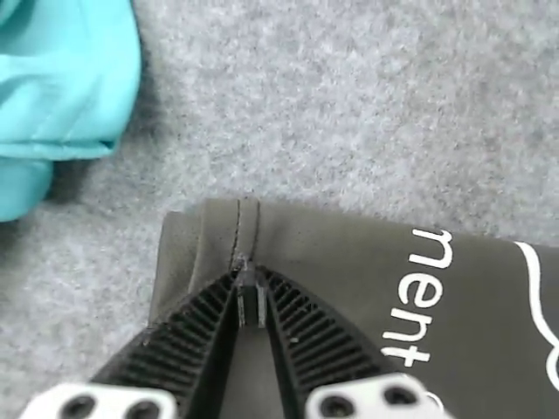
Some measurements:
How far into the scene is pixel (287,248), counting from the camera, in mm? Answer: Pixel (287,248) sits about 125 millimeters away.
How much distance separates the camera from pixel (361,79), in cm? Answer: 13.5 centimeters.
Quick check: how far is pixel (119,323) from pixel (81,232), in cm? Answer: 3.2 centimeters or so.
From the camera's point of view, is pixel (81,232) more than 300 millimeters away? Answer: No
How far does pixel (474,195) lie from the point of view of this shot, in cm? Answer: I'd estimate 13.8 centimeters.
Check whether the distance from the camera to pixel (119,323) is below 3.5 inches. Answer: No
